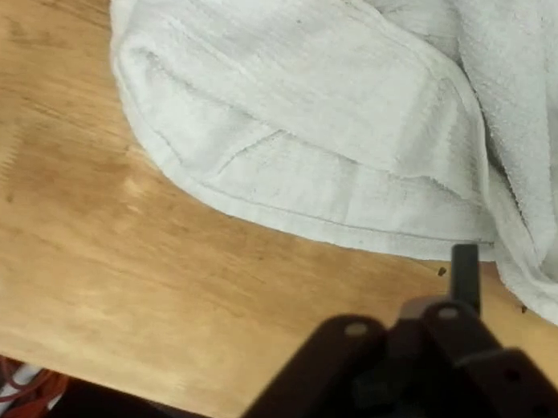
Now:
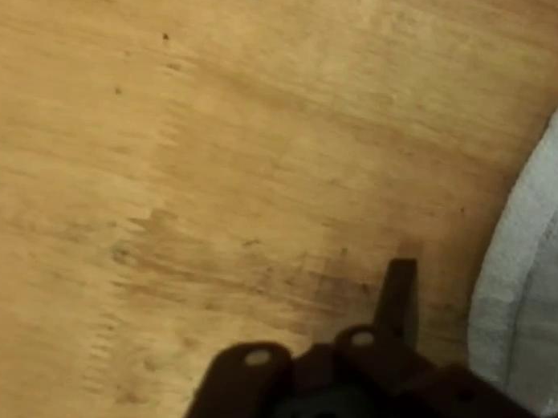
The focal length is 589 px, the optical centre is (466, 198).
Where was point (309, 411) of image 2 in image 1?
on the gripper
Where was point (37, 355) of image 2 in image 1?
out of view
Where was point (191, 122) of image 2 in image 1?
out of view
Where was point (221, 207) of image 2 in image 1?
out of view
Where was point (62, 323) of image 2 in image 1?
out of view
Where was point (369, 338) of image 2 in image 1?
on the gripper
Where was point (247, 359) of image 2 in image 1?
on the gripper
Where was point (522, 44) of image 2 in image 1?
out of view
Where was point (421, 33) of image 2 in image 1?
out of view
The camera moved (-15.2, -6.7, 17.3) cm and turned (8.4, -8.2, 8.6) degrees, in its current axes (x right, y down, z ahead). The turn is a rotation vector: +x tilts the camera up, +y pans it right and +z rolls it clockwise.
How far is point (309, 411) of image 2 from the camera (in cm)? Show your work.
Same point in image 1: it moves with the camera, so can't triangulate
Estimated depth ≈ 11.0 cm
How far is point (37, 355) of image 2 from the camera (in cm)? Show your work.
Same point in image 1: out of view, so can't triangulate
Estimated depth ≈ 16.9 cm
